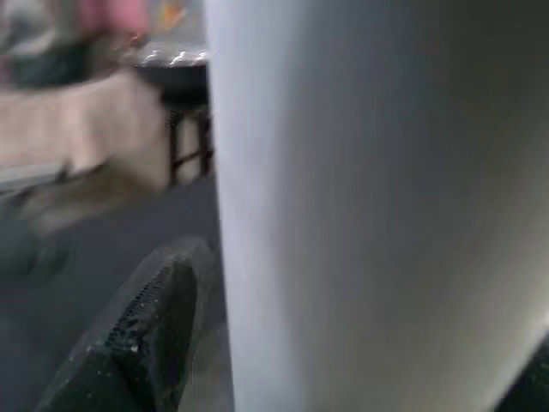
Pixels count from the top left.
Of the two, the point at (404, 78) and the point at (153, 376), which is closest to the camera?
the point at (404, 78)
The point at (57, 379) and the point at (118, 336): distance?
1.1 centimeters
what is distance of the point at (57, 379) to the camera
5.7 centimeters
